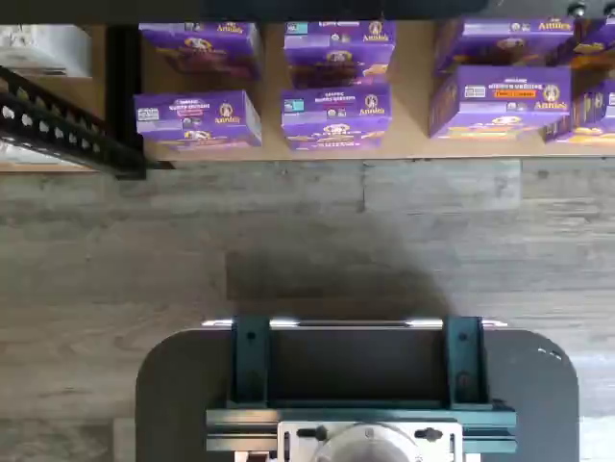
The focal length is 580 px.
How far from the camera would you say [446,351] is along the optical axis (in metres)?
0.631

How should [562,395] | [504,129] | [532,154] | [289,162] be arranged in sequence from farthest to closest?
[289,162] > [532,154] > [504,129] > [562,395]

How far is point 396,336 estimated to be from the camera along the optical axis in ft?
2.185

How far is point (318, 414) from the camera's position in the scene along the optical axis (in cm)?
59.6

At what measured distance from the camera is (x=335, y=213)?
0.994 m

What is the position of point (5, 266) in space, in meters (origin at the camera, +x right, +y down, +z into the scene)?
(-0.538, 0.042, 1.011)

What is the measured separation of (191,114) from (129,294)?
0.411m

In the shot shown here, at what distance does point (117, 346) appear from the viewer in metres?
1.006

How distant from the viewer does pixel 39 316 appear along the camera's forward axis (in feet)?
3.313

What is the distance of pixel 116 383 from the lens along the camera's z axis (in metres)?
1.006

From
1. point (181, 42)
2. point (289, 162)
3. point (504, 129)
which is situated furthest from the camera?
point (289, 162)

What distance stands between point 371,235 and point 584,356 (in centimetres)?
41.1

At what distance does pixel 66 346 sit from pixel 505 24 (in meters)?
0.853

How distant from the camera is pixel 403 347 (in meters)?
0.665

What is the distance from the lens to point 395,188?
0.991m

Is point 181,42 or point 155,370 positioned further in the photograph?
point 181,42

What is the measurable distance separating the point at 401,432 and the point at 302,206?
0.495 metres

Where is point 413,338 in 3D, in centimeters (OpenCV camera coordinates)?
(11.2, 11.1, 66.5)

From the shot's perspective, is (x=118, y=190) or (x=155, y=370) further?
(x=118, y=190)

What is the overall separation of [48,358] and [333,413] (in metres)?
0.634

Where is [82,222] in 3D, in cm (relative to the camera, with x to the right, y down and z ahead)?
(-40.4, -3.3, 100.8)

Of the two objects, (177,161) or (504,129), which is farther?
(177,161)

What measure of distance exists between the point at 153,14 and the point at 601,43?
706mm
